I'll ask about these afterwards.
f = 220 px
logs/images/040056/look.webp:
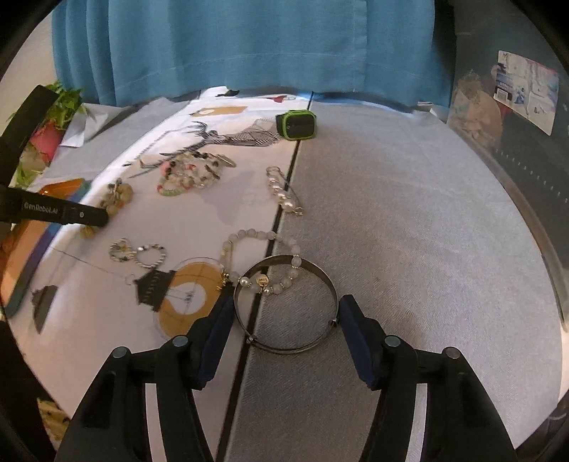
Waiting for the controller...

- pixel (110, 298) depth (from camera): 0.121 meters.
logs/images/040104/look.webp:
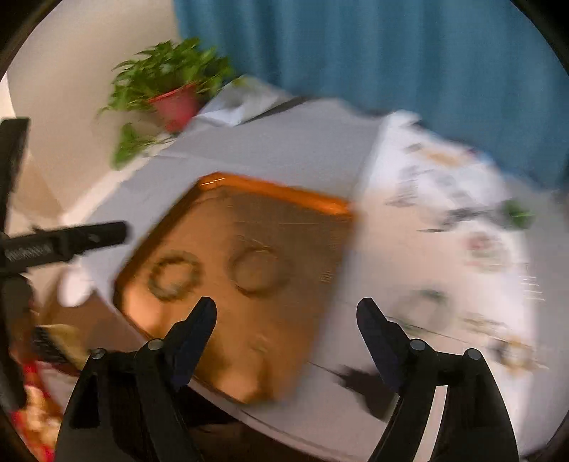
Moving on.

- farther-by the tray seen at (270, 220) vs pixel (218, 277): 0.044 meters.
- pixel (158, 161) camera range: 0.431 meters.
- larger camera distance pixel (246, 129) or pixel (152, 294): Pixel (246, 129).
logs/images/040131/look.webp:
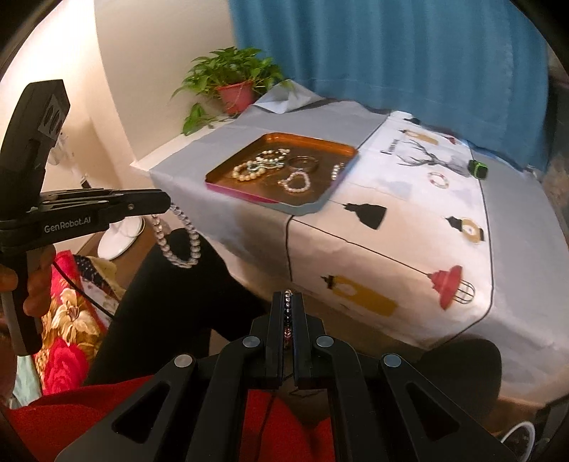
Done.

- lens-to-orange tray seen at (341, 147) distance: 0.447 meters.
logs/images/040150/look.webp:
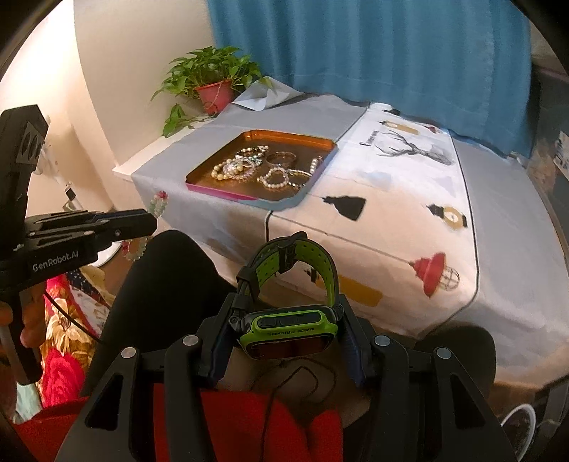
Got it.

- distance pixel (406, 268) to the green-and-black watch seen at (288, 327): 0.217 meters.
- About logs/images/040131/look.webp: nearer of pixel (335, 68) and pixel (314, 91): Pixel (335, 68).
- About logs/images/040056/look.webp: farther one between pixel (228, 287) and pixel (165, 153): Pixel (165, 153).
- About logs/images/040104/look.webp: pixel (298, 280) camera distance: 0.211 meters.
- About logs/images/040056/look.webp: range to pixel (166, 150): 0.266 meters.
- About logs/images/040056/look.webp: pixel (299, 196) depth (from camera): 0.188 meters.
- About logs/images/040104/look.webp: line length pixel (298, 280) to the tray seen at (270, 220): 0.089 meters.
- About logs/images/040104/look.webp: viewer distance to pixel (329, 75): 0.464 meters.
